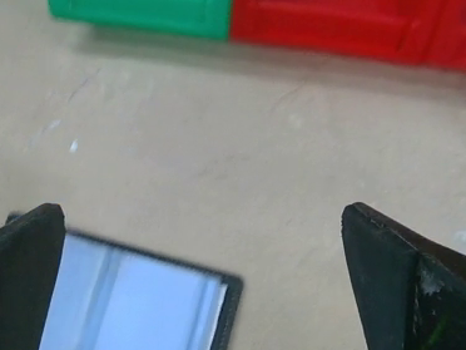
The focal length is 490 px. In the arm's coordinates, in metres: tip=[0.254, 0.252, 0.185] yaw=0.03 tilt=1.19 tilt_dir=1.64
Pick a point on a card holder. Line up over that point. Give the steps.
Card holder: pixel (138, 325)
Spot straight below the gripper: (228, 264)
Gap right in the picture ≈ -0.055 m
Gap up in the picture ≈ -0.037 m
Picture right, in the arm's axes = (cos(yaw), sin(yaw)) = (cos(0.03), sin(0.03)) = (1.000, 0.030)
Picture up, in the arm's axes = (-sin(yaw), cos(yaw)) = (-0.030, 1.000)
Move = gap right · picture right + gap up · picture up = -0.055 · (1.000, 0.030) + (-0.037) · (-0.030, 1.000) = (-0.054, -0.039) m
New position = tip + move = (0.254, 0.252) + (-0.054, -0.039) = (0.200, 0.213) m
Length of the move = √((-0.054)² + (-0.039)²) = 0.067 m
Lined up to begin with (within 0.02 m)? 0.067 ≥ 0.02, so no
